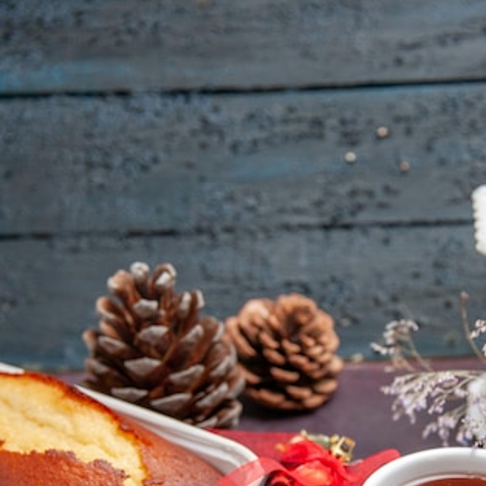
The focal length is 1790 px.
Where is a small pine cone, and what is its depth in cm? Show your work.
Location: (163, 350)
Edges: (107, 282), (236, 423)
Span in pixels = √((236 - 107)² + (423 - 282)²) = 191 px
True span ≈ 9.6 cm
Distance from the camera = focal length · true span / span in pixels = 1790 · 9.6 / 191 = 90.0 cm
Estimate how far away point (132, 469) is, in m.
0.790
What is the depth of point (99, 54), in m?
1.027
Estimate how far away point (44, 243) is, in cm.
108.6
